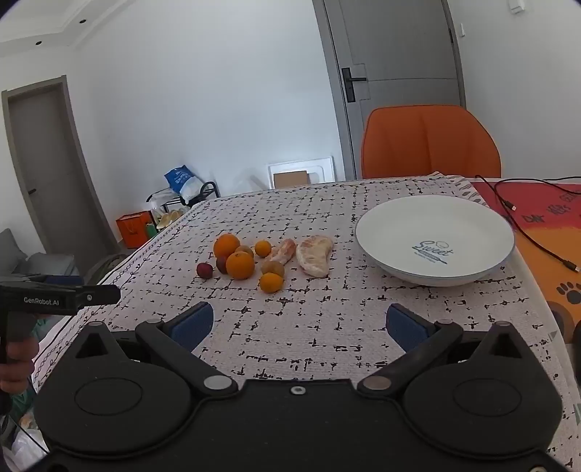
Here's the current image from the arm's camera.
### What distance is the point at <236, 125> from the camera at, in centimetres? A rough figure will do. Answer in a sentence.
The distance between the lens and the point at <236, 125> is 180cm.

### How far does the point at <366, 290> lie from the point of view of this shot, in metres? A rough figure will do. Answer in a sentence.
The camera sees the point at <366, 290> at a depth of 0.29m.

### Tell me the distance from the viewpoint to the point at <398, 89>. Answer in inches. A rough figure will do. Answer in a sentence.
From the viewpoint of this photo, the point at <398, 89> is 57in away.

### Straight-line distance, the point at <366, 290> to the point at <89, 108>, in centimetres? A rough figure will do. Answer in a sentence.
The estimated distance from the point at <89, 108> to the point at <366, 290> is 307cm.

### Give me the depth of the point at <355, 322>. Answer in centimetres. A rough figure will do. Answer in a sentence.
The camera is separated from the point at <355, 322> by 25cm.

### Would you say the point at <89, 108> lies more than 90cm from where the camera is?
Yes.

